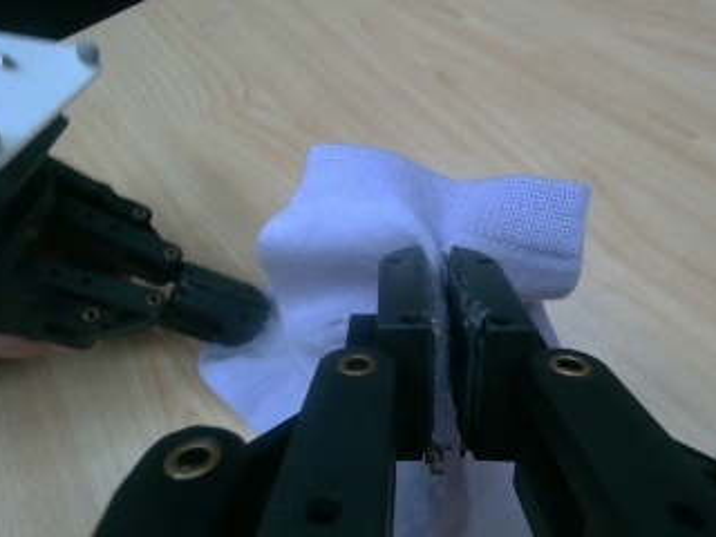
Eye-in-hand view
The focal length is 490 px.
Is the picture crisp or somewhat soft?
The picture is somewhat soft and slightly blurry.
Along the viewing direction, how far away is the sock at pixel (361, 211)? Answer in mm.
100
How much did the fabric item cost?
Can't tell from the photo.
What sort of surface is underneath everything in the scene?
Everything is resting on or above a light surface with a wood-grain pattern.
